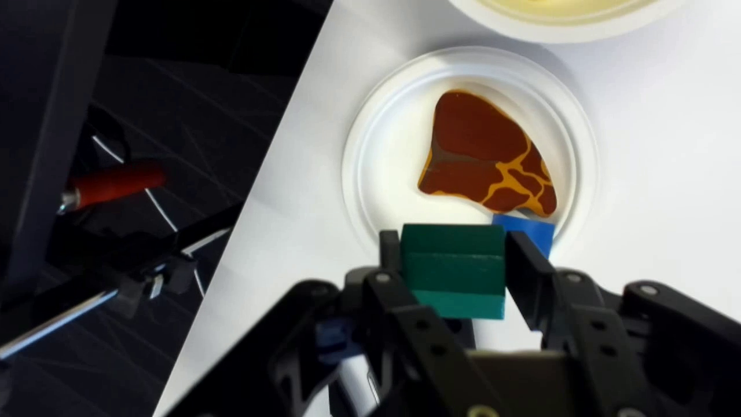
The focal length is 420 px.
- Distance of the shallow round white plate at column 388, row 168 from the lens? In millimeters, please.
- Measured from the camera, the shallow round white plate at column 388, row 168 is 269 mm away.
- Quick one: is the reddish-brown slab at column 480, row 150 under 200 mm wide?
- yes
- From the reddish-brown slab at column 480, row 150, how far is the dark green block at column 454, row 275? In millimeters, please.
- A string stretched from the reddish-brown slab at column 480, row 150 to the dark green block at column 454, row 275 would measure 104 mm.
